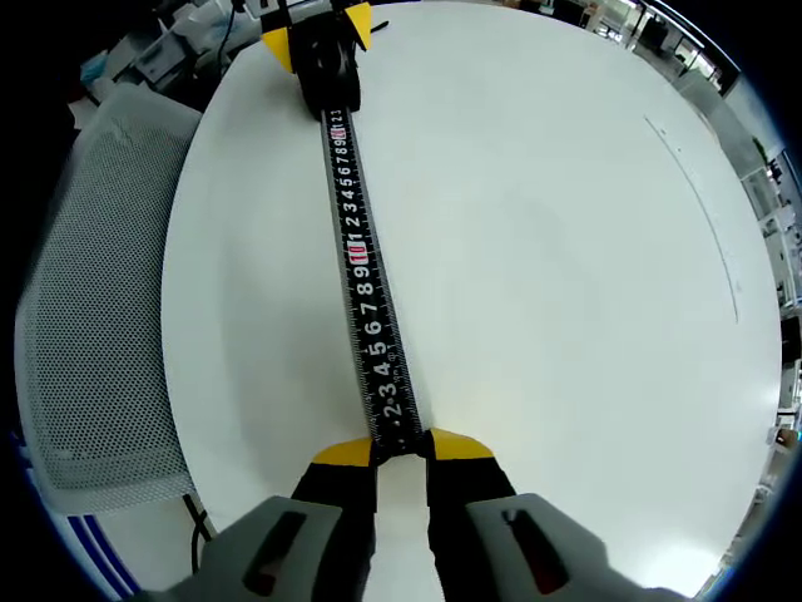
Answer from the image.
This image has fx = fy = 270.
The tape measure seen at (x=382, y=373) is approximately 2.1 cm in width.
